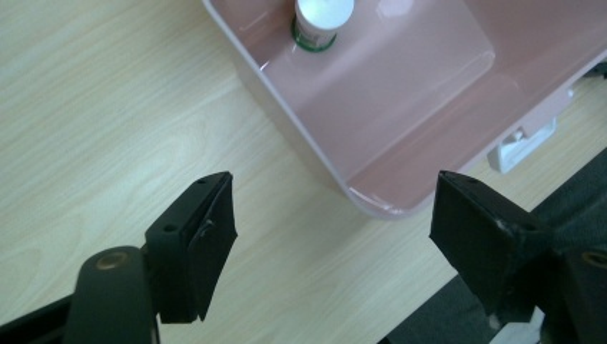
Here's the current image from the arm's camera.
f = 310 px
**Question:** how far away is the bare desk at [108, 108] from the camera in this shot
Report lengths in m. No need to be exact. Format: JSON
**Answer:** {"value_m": 0.25}

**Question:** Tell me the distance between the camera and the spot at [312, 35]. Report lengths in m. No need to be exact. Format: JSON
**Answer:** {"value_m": 0.23}

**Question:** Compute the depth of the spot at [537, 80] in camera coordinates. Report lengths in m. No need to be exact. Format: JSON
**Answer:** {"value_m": 0.19}

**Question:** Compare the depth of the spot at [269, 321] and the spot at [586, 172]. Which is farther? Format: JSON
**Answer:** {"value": "spot at [586, 172]"}

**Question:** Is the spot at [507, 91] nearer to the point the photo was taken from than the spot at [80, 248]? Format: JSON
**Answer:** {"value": true}

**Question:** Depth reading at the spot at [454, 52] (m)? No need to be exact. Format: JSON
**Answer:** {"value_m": 0.28}

